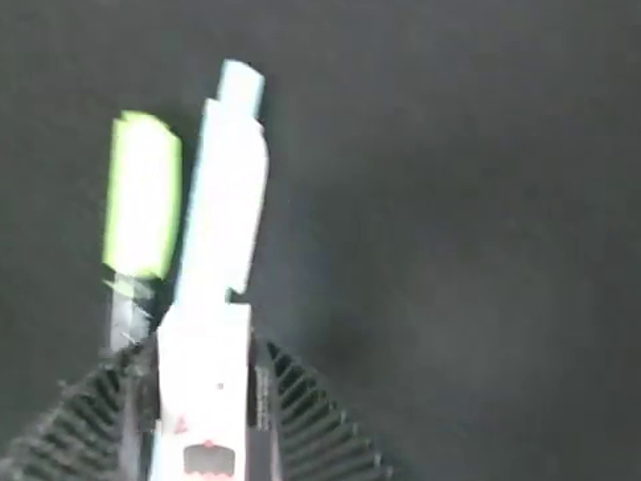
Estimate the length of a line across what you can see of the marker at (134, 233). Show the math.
Real span ~ 2.0 cm
Endpoints: (103, 231), (174, 237)
Apparent span = sqrt((174 - 103)**2 + (237 - 231)**2) = 71 px
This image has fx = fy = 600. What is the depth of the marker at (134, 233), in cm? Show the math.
Distance = focal length * real span / apparent span = 600 * 2.0 / 71 = 16.9 cm
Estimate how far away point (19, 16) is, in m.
0.150
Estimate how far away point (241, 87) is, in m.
0.153
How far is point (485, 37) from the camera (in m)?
0.150
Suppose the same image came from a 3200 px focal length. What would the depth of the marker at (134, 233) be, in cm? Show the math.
Distance = focal length * real span / apparent span = 3200 * 2.0 / 71 = 90.1 cm
